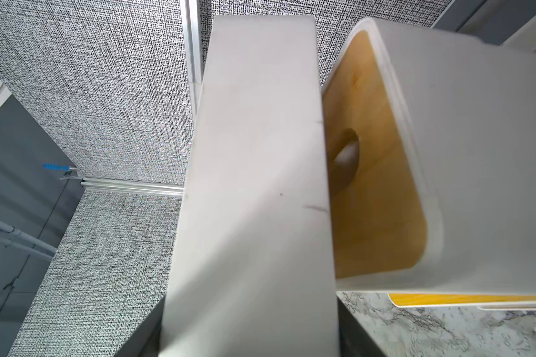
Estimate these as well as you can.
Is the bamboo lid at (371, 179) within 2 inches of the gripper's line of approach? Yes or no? no
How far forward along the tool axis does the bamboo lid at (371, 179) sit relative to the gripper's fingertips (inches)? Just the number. 0.9
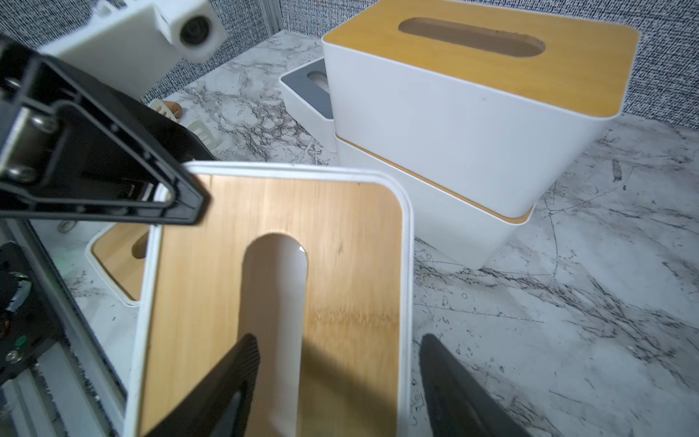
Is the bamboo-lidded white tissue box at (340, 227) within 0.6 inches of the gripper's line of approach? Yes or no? no
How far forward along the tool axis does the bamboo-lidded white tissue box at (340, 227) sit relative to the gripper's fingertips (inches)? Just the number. 1.1
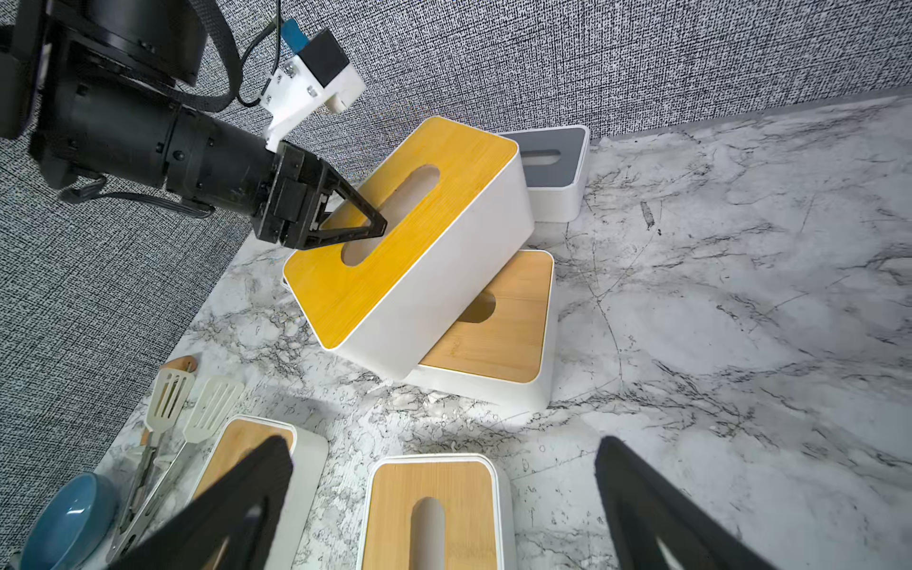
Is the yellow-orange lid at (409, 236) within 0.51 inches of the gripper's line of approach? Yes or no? no
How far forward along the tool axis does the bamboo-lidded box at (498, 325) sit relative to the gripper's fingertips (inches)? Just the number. 7.3
